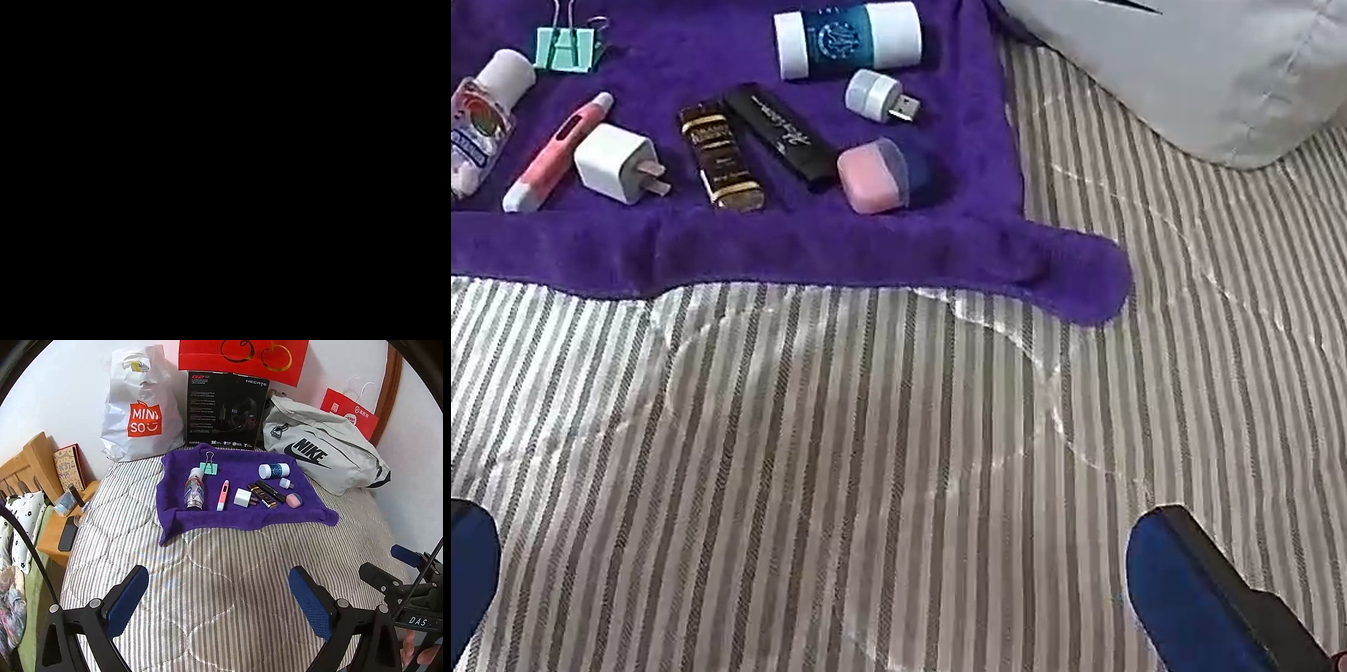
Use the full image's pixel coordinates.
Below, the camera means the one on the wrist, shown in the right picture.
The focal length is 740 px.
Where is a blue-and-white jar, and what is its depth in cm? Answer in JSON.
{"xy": [847, 39], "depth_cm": 36.3}
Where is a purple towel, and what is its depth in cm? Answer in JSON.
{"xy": [678, 247], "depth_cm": 29.0}
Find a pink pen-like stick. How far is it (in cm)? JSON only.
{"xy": [556, 154], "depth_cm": 34.5}
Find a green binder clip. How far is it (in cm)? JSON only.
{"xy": [568, 43], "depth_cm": 40.0}
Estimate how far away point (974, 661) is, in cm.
21.9
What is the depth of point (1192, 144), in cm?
34.4
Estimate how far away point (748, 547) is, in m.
0.248
